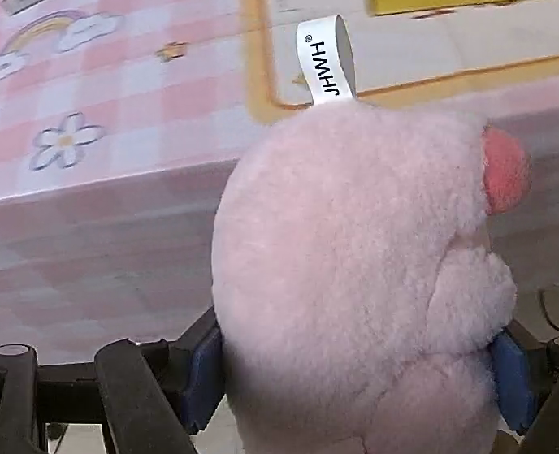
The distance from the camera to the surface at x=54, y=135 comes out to 31.2 centimeters.
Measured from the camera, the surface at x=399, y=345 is 10.7 centimeters away.
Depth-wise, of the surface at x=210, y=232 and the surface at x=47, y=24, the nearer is the surface at x=210, y=232.
